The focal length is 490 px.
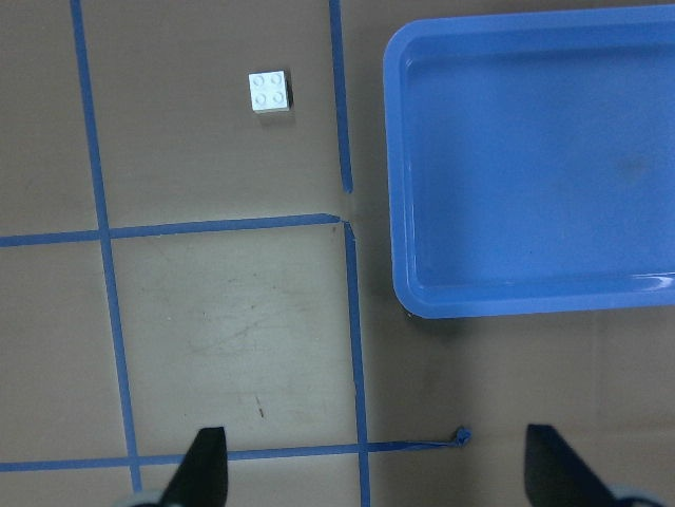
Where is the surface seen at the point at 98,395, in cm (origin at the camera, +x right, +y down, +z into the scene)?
(-25.2, 14.8, 50.5)

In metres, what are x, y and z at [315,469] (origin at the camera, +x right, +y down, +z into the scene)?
(-0.027, 0.227, 0.512)

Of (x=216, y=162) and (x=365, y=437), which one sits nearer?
(x=216, y=162)

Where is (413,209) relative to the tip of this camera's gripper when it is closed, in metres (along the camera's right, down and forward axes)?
(0.058, -0.100, 0.313)

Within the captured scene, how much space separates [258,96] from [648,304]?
1.344 ft

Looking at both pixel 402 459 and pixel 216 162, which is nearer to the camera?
pixel 216 162

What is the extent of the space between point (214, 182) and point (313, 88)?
0.131m

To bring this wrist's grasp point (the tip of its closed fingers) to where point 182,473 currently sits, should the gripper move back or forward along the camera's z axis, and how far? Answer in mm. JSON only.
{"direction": "back", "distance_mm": 43}

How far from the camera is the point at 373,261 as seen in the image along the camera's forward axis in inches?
19.01

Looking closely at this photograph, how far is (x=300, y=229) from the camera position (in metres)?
0.480

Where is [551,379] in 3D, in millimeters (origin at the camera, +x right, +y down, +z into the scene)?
(212, 129, 495)

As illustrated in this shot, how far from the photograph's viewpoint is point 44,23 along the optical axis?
0.459 m

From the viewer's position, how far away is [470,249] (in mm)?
478

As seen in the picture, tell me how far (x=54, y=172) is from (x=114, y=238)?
85mm

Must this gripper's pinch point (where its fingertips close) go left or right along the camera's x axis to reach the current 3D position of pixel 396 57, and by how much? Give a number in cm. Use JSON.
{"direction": "right", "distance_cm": 3.5}

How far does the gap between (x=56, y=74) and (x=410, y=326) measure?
422 millimetres

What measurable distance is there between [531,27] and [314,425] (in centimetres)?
42.8

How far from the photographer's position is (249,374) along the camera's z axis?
1.640 ft

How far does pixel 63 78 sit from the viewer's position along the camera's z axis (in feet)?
1.526

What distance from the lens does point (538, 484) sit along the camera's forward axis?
0.136 metres

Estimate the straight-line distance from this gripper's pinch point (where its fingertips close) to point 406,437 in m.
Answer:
0.374

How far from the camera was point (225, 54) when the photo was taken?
46.1 cm

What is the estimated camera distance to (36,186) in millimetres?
479

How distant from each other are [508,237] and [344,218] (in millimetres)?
162
